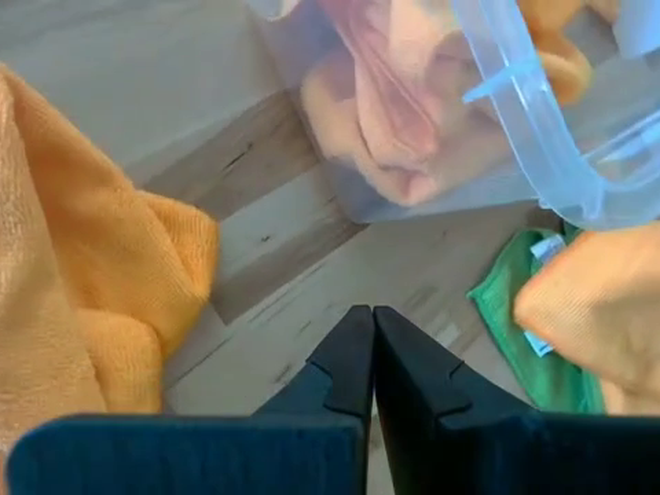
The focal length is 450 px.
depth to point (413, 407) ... 0.071 m.
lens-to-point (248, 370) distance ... 0.218 m.
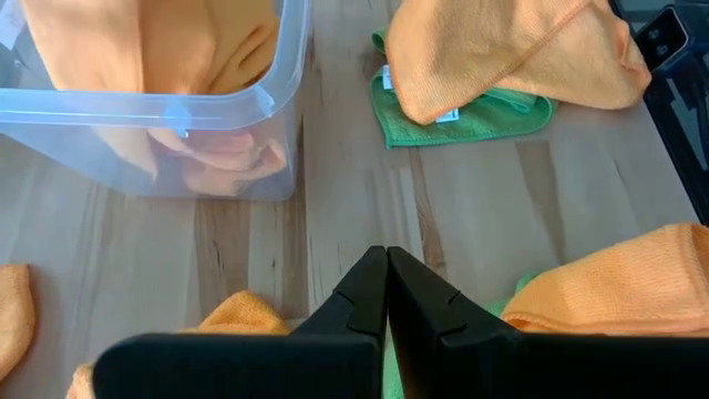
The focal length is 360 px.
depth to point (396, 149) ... 0.303 m.
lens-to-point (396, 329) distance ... 0.089 m.
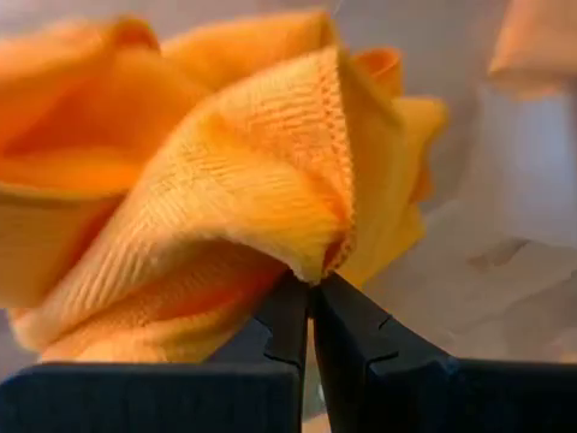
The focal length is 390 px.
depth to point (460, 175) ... 0.250 m.
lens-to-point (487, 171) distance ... 0.253 m.
